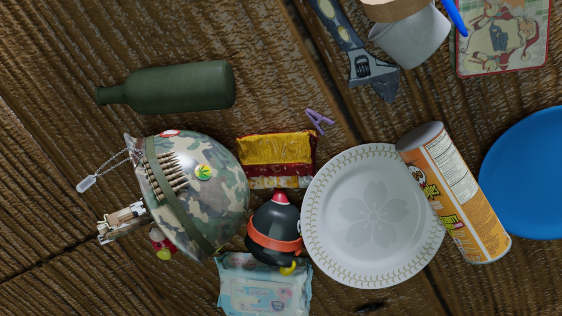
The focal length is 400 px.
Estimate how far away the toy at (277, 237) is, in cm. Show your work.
Opposite edges: (282, 189), (282, 274)
Physical span across the line of sight ≈ 14.2 cm
Apparent span = 274 − 189 = 85 px
Distance = focal length × physical span ÷ apparent span = 400 × 14.2 ÷ 85 = 66.8 cm
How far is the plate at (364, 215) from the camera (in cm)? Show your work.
Opposite edges: (328, 160), (403, 282)
Physical span across the line of sight ≈ 23.1 cm
Apparent span = √((403 − 328)² + (282 − 160)²) = 143 px
Distance = focal length × physical span ÷ apparent span = 400 × 23.1 ÷ 143 = 64.6 cm
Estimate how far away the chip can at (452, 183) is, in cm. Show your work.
Opposite edges: (414, 128), (494, 261)
Physical span across the line of sight ≈ 23.3 cm
Apparent span = √((494 − 414)² + (261 − 128)²) = 155 px
Distance = focal length × physical span ÷ apparent span = 400 × 23.3 ÷ 155 = 60.1 cm
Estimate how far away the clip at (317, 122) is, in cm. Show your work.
Opposite edges: (305, 108), (334, 124)
Physical span across the line of sight ≈ 5.0 cm
Apparent span = √((334 − 305)² + (124 − 108)²) = 33 px
Distance = focal length × physical span ÷ apparent span = 400 × 5.0 ÷ 33 = 60.6 cm
